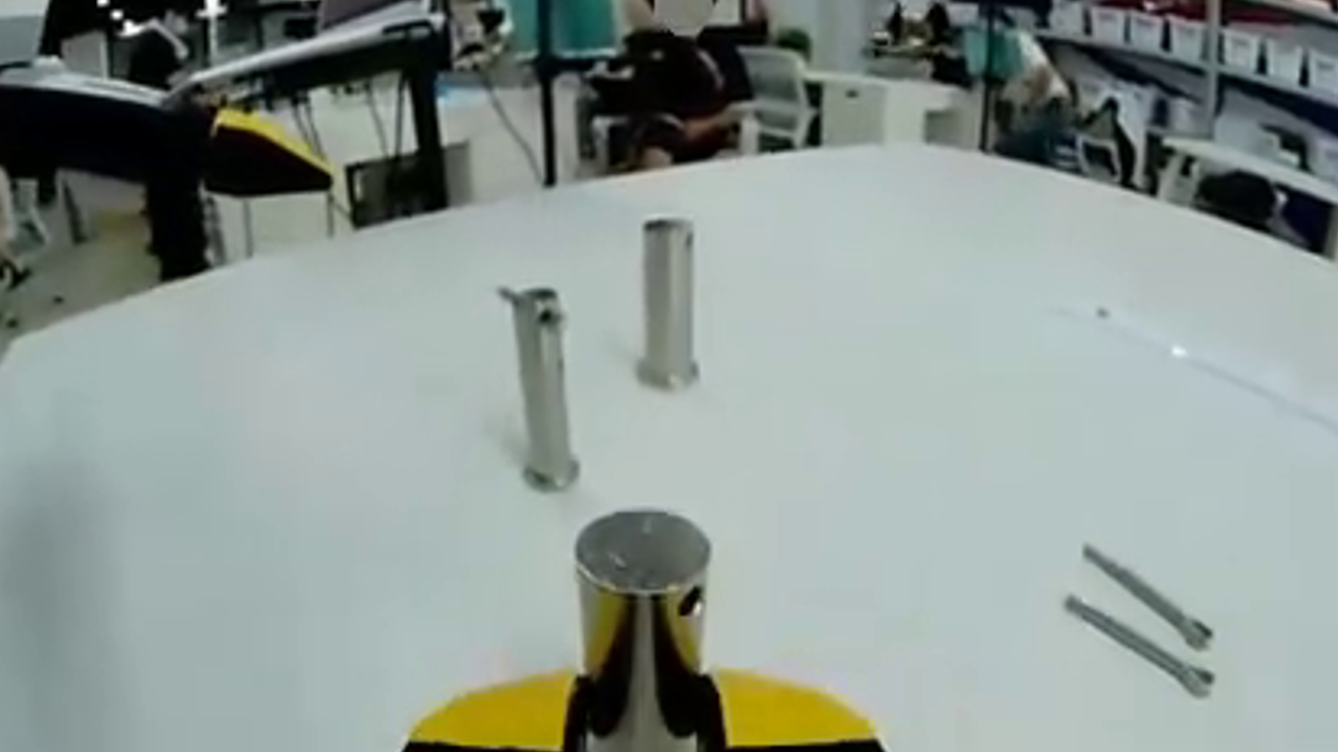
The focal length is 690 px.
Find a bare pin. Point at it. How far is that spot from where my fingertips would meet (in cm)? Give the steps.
Where the fingertips would meet: pixel (626, 683), depth ~ 12.5 cm
Bare pin: pixel (669, 303), depth ~ 25.9 cm
Forward = object depth - fingertip depth = 25.9 - 12.5 = 13.4 cm
Right of the fingertips ~ 2.0 cm
Down from the fingertips ~ -8.7 cm
Total distance = sqrt(forward**2 + right**2 + down**2) = sqrt(13.4**2 + 2.0**2 + (-8.7)**2) = 16.1 cm
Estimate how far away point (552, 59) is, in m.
1.755
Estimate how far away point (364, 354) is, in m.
0.318
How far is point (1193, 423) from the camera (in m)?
0.220
